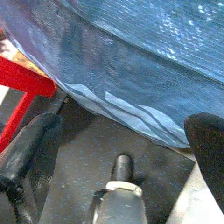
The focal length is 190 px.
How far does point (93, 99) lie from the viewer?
32.1cm

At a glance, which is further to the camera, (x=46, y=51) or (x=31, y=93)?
(x=31, y=93)

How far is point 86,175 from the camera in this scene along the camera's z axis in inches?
24.74

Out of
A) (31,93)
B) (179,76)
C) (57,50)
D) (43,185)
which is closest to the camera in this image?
(43,185)

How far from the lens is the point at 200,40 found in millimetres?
123

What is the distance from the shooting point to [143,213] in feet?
0.796

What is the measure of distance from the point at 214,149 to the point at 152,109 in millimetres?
176

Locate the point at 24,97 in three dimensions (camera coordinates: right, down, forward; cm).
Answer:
(-24.6, -4.2, 51.8)

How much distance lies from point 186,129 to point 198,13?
6.8 cm

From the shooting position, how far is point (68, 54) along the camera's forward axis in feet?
0.733

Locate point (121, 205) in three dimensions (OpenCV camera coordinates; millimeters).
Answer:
(11, 119, 243)

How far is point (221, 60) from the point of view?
12.9 cm

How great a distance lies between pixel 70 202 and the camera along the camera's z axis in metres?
0.626

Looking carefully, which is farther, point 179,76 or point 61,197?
point 61,197

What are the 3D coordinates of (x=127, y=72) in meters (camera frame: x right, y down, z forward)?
(0.016, -0.040, 0.193)

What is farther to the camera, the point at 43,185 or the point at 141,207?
the point at 141,207

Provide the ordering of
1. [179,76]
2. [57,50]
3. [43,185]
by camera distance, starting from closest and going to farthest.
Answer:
[43,185] < [179,76] < [57,50]

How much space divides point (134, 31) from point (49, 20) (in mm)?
105

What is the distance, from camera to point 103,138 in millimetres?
630

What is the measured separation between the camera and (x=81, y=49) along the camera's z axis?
200mm

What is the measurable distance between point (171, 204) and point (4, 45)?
889 mm

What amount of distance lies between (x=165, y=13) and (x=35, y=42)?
0.196 meters

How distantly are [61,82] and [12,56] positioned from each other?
1.916 ft
